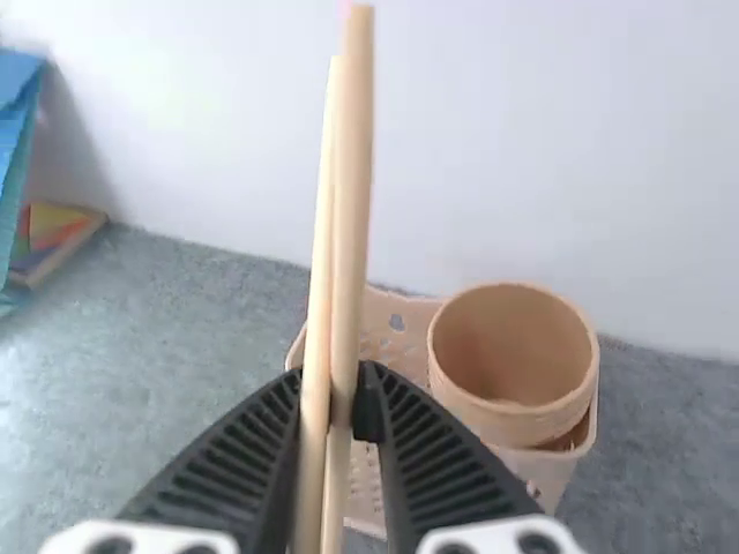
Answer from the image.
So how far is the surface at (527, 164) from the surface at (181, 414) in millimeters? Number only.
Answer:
337
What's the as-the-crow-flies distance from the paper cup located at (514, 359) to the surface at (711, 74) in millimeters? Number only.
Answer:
207
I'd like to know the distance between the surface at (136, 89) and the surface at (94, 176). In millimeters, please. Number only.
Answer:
150
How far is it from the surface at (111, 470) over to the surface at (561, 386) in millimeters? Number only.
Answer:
335
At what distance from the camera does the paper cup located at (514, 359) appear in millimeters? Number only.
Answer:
294
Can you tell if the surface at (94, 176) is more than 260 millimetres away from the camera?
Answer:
Yes
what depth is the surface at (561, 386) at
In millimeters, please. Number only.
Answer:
283
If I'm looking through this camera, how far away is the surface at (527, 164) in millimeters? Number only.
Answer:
391
